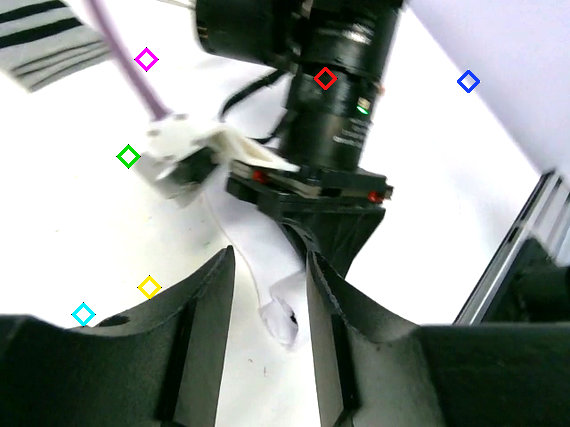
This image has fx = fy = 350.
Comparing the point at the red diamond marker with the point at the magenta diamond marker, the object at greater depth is the point at the magenta diamond marker.
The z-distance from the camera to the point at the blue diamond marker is 23 inches.
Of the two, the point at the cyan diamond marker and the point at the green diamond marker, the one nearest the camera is the point at the cyan diamond marker.
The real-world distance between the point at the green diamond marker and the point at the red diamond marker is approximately 7 inches.
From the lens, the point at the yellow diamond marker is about 10 inches away.
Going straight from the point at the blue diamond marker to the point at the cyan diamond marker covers 26 inches.
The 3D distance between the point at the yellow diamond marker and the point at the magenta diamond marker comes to 8 inches.
